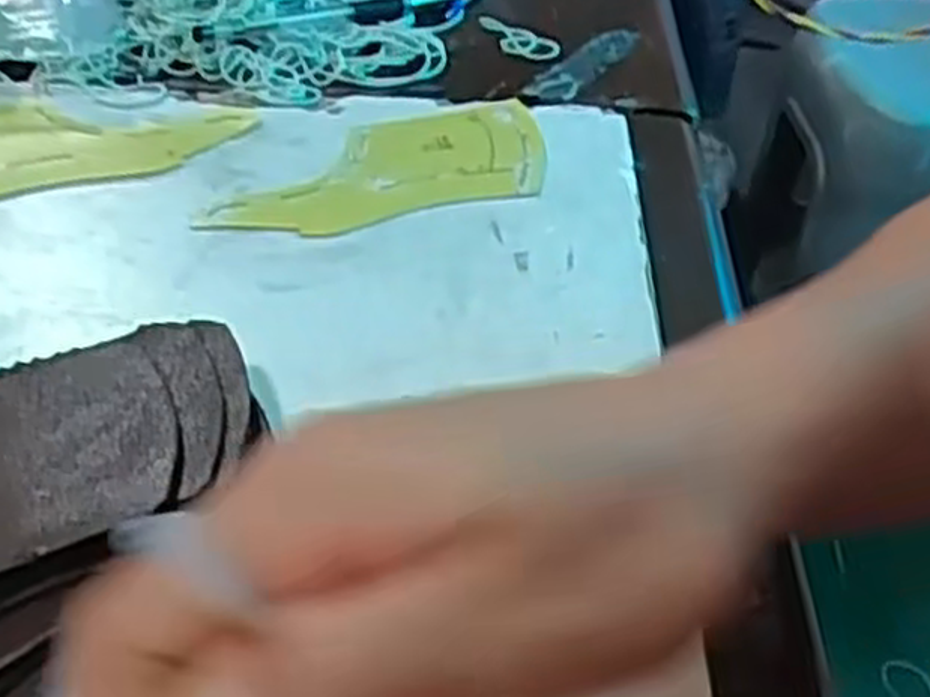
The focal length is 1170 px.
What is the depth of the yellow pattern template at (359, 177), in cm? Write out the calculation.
Opposite edges: (194, 225), (545, 152)
True size ≈ 14.5 cm
Size in the image = √((545 - 194)² + (225 - 152)²) = 359 px
Depth = focal length · true size / size in the image = 1170 · 14.5 / 359 = 47.3 cm
